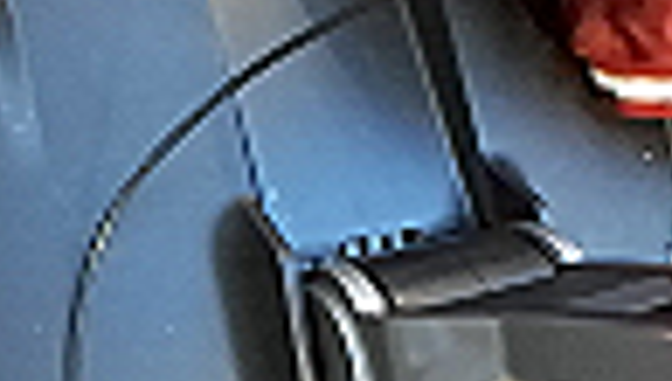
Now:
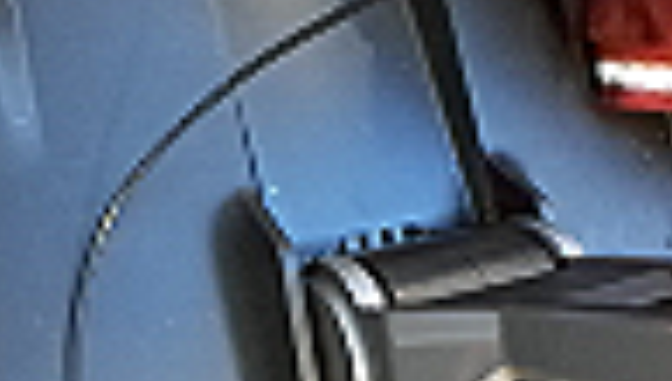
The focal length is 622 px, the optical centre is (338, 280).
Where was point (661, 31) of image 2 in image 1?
[648, 51]
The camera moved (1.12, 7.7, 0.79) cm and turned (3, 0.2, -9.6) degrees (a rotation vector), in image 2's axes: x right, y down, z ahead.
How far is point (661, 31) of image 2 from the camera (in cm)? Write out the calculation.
Match in image 1: (648, 51)
Lens distortion: small
With the camera's turn undone = (648, 51) rotated by (-3, -0.2, 9.6) degrees = (671, 141)
Parallax in y = 141 - 31 = 110 px
Pixels from centre = 141 - 280 = -139 px
Depth = (focal length * move down - pixels from centre * move ahead) / parallax = (622 * 7.7 - (-139) * 0.79) / 110 = (4789.4 - (-109.81)) / 110 = 4899.21 / 110 = 44.5 cm
